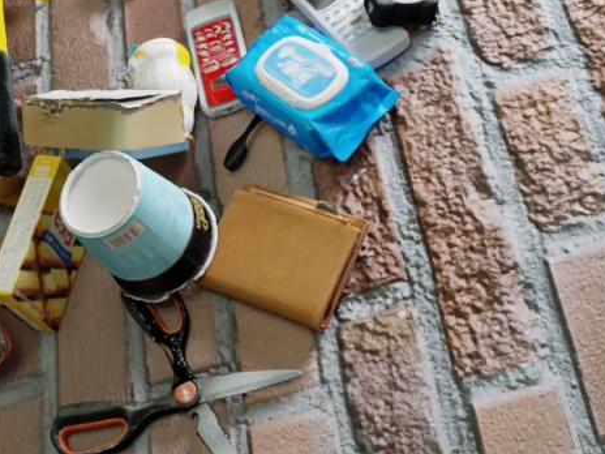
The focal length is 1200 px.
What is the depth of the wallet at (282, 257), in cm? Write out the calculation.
Edges: (218, 224), (350, 275)
Physical size ~ 12.3 cm
Apparent size = sqrt((350 - 218)**2 + (275 - 224)**2) = 142 px
Distance = focal length * physical size / apparent size = 1200 * 12.3 / 142 = 103.9 cm
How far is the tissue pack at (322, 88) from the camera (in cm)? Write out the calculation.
Edges: (253, 41), (367, 135)
Physical size ~ 13.7 cm
Apparent size = sqrt((367 - 253)**2 + (135 - 41)**2) = 148 px
Distance = focal length * physical size / apparent size = 1200 * 13.7 / 148 = 111.1 cm
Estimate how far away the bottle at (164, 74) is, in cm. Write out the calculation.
Edges: (133, 46), (189, 138)
Physical size ~ 10.5 cm
Apparent size = sqrt((189 - 133)**2 + (138 - 46)**2) = 108 px
Distance = focal length * physical size / apparent size = 1200 * 10.5 / 108 = 116.7 cm
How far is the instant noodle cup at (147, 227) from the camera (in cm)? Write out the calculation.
Edges: (86, 157), (196, 280)
Physical size ~ 14.3 cm
Apparent size = sqrt((196 - 86)**2 + (280 - 157)**2) = 165 px
Distance = focal length * physical size / apparent size = 1200 * 14.3 / 165 = 104.0 cm
